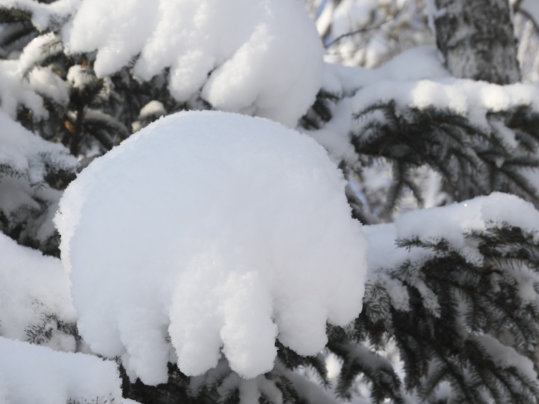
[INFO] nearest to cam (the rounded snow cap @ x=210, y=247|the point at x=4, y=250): The rounded snow cap @ x=210, y=247.
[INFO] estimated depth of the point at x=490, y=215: 112.9cm.
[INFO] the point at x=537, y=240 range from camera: 109.0cm.
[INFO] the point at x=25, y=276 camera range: 110.5cm.
